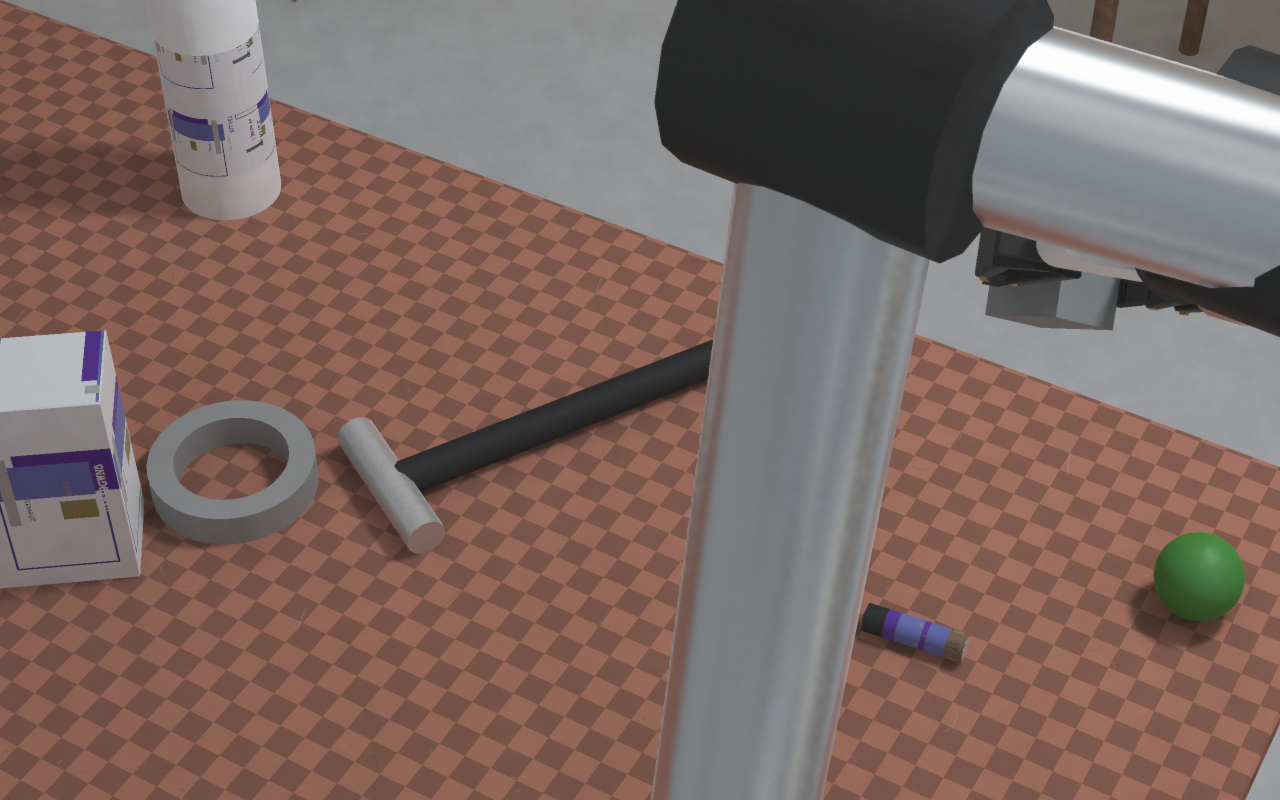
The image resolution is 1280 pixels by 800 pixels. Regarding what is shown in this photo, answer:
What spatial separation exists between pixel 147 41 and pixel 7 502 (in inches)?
74.08

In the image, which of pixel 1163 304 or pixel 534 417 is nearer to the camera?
pixel 1163 304

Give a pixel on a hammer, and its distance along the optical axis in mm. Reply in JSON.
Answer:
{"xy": [501, 441], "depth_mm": 1476}

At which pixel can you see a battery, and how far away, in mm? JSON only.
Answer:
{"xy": [915, 632], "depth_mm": 1364}

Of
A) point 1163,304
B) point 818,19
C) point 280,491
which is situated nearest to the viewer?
point 818,19

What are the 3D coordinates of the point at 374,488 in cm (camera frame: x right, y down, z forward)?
(-17.3, 5.8, 145.0)

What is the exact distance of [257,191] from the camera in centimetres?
167.1

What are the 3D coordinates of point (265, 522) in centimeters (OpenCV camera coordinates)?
(-24.2, 7.9, 143.5)

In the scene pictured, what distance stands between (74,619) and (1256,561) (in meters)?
0.75

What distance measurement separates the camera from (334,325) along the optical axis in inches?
62.67

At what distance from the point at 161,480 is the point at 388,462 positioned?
14.8 cm

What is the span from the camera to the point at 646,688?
1.35 metres

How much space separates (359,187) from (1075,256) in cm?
89.3

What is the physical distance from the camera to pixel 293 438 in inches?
58.06

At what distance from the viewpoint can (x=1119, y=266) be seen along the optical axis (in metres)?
0.92

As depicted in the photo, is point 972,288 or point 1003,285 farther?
point 972,288

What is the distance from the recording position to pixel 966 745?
1.32m

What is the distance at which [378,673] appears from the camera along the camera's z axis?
4.467ft

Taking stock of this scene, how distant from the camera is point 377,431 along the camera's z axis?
1484 millimetres
